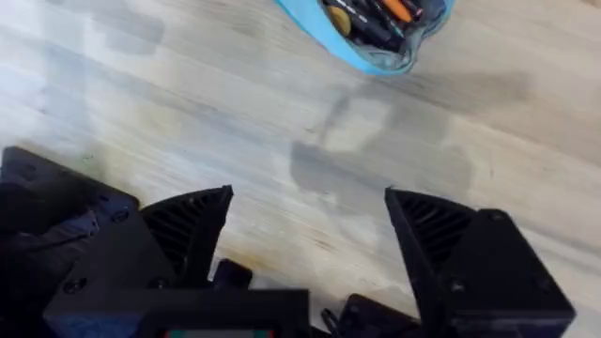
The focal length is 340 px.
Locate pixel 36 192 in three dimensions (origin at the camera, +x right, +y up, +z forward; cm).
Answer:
(-31.8, -3.5, 40.7)

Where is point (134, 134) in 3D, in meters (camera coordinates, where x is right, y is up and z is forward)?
(-0.215, 0.037, 0.435)

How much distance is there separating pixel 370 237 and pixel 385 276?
5.4cm

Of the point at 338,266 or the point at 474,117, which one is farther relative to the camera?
the point at 338,266

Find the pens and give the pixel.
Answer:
[377,14]

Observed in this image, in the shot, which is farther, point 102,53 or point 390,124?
point 102,53

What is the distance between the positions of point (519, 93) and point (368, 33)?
0.17m

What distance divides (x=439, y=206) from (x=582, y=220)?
0.32m

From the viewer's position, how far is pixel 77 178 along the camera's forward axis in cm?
45.4

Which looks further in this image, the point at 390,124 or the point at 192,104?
the point at 192,104

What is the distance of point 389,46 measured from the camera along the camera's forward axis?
33.1 centimetres

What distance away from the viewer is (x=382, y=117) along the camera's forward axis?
1.242ft

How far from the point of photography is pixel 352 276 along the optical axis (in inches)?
16.69

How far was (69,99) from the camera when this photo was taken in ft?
1.45

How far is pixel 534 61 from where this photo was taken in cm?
34.3

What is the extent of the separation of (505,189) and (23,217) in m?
0.54

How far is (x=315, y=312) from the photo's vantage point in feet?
1.45

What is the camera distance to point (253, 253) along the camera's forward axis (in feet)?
1.45
